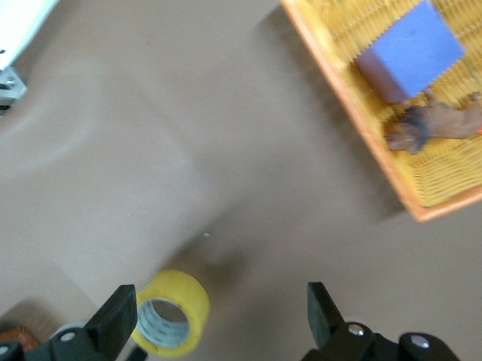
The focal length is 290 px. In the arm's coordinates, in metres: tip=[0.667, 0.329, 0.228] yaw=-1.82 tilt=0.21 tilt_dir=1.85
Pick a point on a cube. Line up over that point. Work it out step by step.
Cube: at (419, 48)
Going straight down, the gripper lands at: (263, 189)
Gap right in the image ~ 0.149 m
Gap up in the image ~ 0.152 m
Image right, in the arm's axes = (cos(yaw), sin(yaw)) = (cos(-1.82), sin(-1.82)) = (-0.247, -0.969)
Image up, in the arm's axes = (-sin(yaw), cos(yaw)) = (0.969, -0.247)
Move = gap right * image right + gap up * image up = 0.149 * (-0.247, -0.969) + 0.152 * (0.969, -0.247) = (0.110, -0.182) m
New position = tip + move = (0.667, 0.329) + (0.110, -0.182) = (0.777, 0.147) m
Distance to move = sqrt(0.110**2 + (-0.182)**2) = 0.213 m
Lined up to begin with (within 0.02 m)? 0.213 >= 0.02, so no
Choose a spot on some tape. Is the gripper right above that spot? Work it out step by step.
Tape: at (166, 336)
Going straight down, the gripper lands at: (263, 189)
Gap right in the image ~ -0.139 m
Gap up in the image ~ -0.222 m
Image right, in the arm's axes = (cos(yaw), sin(yaw)) = (cos(-1.82), sin(-1.82)) = (-0.247, -0.969)
Image up, in the arm's axes = (-sin(yaw), cos(yaw)) = (0.969, -0.247)
Move = gap right * image right + gap up * image up = -0.139 * (-0.247, -0.969) + (-0.222) * (0.969, -0.247) = (-0.181, 0.190) m
New position = tip + move = (0.667, 0.329) + (-0.181, 0.190) = (0.486, 0.519) m
Distance to move = sqrt((-0.181)**2 + 0.190**2) = 0.262 m
Lined up (within 0.02 m)? 0.262 >= 0.02, so no
